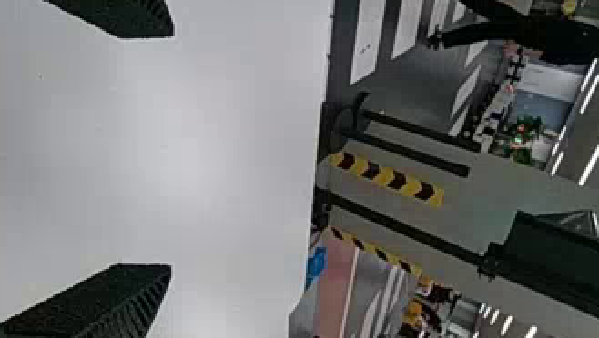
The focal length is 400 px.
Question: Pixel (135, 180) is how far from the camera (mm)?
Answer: 390 millimetres.

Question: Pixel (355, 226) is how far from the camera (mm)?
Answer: 2925 millimetres.

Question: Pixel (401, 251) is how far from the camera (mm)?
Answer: 2792 millimetres.

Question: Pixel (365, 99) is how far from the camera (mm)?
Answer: 2900 millimetres.

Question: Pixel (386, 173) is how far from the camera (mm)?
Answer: 2623 millimetres.

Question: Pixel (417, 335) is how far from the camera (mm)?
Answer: 10363 millimetres.

